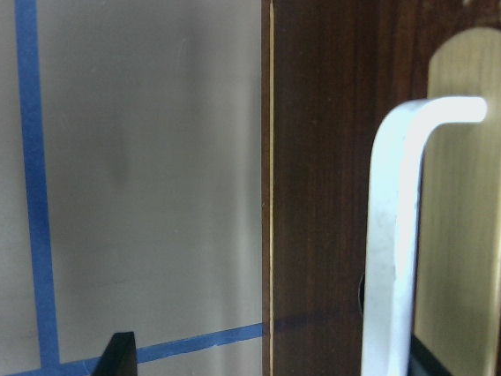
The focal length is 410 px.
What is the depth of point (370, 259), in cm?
12.6
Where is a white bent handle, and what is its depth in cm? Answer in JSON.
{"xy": [406, 128], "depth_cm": 11.5}
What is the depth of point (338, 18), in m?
0.19
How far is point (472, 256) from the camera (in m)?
0.13
